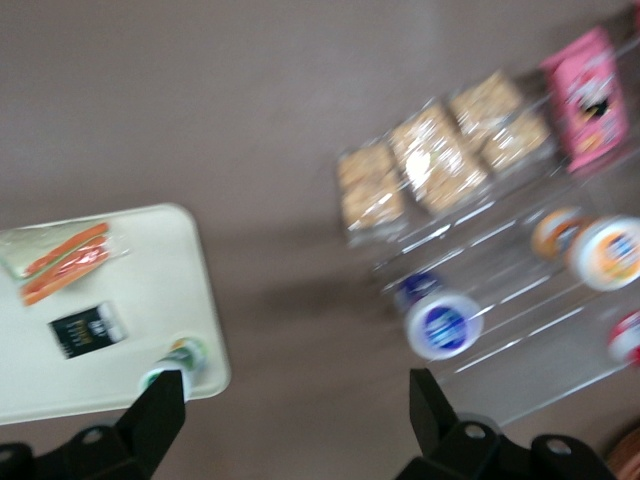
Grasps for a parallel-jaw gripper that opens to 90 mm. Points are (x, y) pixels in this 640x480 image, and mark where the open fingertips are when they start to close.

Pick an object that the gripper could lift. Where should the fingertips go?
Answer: [[57, 314], [124, 322]]

